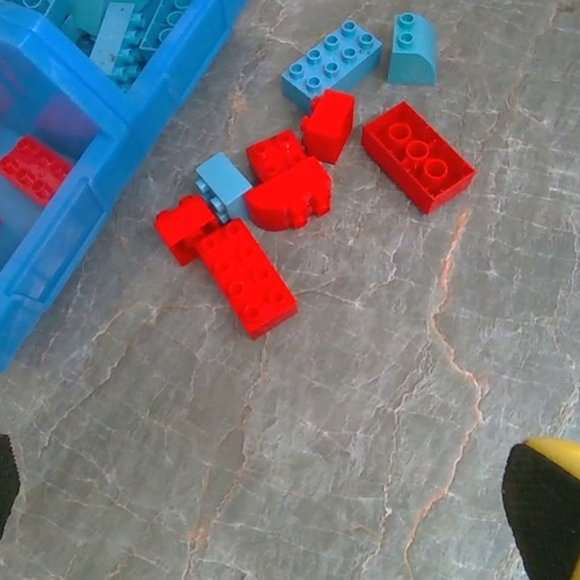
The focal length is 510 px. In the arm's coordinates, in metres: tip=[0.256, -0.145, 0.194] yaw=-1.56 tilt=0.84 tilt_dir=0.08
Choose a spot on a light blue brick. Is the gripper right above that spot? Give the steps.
Light blue brick: pixel (347, 54)
Going straight down, the gripper lands at: (293, 471)
Error right in the image ≈ 0.044 m
Error up in the image ≈ 0.254 m
Image right, in the arm's axes = (cos(yaw), sin(yaw)) = (cos(-1.56), sin(-1.56)) = (0.011, -1.000)
Image up, in the arm's axes = (-sin(yaw), cos(yaw)) = (1.000, 0.011)
Move = error right · image right + error up · image up = 0.044 · (0.011, -1.000) + 0.254 · (1.000, 0.011) = (0.254, -0.041) m
Goal = tip + move = (0.256, -0.145) + (0.254, -0.041) = (0.510, -0.186) m
Length of the move = √(0.254² + (-0.041)²) = 0.257 m
Lined up (within 0.02 m)? 0.257 ≥ 0.02, so no
